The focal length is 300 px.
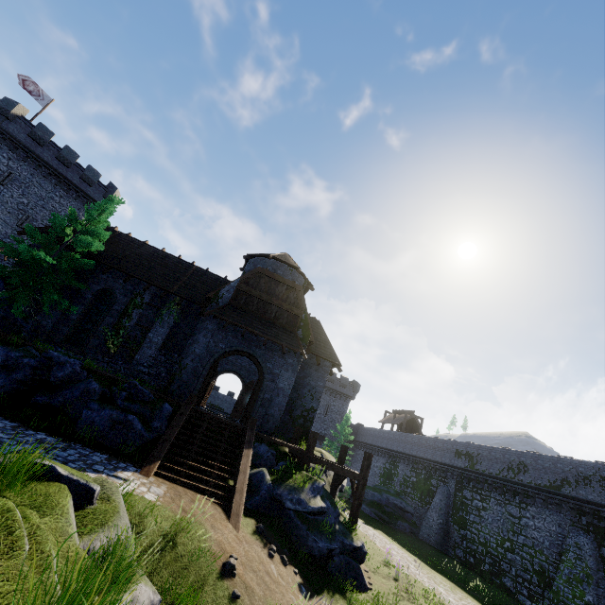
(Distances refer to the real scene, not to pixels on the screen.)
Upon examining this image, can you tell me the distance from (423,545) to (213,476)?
27.6m

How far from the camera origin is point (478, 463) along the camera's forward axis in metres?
29.5

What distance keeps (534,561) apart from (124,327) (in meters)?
33.5

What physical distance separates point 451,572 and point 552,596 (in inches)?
229

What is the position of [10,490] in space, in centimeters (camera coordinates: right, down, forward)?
(-447, 288, 464)

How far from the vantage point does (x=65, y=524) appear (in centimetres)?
451

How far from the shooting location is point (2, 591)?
2.61 meters

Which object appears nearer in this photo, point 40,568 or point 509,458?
point 40,568

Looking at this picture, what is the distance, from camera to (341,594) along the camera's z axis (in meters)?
10.9

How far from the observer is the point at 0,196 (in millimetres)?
28312

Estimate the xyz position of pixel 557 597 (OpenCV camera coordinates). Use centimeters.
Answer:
(1592, 1846, 1891)

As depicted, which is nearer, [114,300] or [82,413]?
[82,413]

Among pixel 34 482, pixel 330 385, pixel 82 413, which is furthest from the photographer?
pixel 330 385

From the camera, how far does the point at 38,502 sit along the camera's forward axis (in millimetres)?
4578

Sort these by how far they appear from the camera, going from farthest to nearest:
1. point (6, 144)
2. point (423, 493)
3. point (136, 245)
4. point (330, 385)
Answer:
1. point (330, 385)
2. point (423, 493)
3. point (6, 144)
4. point (136, 245)

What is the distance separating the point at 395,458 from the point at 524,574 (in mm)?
20069

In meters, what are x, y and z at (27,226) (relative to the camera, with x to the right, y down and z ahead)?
(-13.98, -3.87, 15.40)

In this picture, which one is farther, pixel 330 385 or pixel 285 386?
pixel 330 385

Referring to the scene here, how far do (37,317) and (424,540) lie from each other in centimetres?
3788

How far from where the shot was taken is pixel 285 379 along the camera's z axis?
17.6 m

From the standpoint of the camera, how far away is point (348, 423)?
148ft

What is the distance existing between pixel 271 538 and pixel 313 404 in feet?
35.2

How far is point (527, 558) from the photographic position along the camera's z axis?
2295cm
